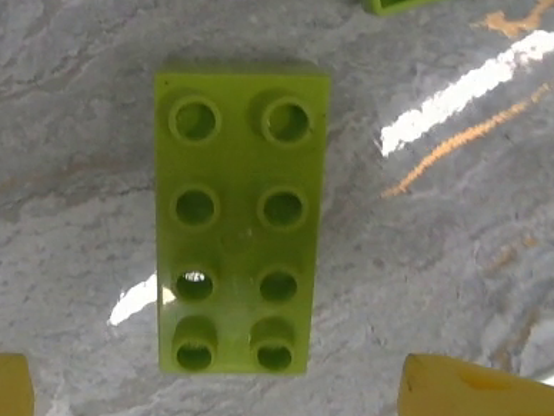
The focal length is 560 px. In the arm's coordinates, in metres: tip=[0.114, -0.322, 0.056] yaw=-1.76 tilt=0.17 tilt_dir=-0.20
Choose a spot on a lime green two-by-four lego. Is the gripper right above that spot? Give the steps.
Lime green two-by-four lego: pixel (242, 220)
Going straight down, the gripper lands at: (214, 318)
Error right in the picture ≈ 0.005 m
Error up in the picture ≈ 0.022 m
Picture right, in the arm's axes = (cos(yaw), sin(yaw)) = (cos(-1.76), sin(-1.76)) = (-0.188, -0.982)
Picture up, in the arm's axes = (-sin(yaw), cos(yaw)) = (0.982, -0.188)
Move = error right × picture right + error up × picture up = 0.005 × (-0.188, -0.982) + 0.022 × (0.982, -0.188) = (0.021, -0.009) m
New position = tip + move = (0.114, -0.322) + (0.021, -0.009) = (0.135, -0.331) m
Length of the move = √(0.021² + (-0.009)²) = 0.023 m
Lined up (within 0.02 m)? 0.023 ≥ 0.02, so no
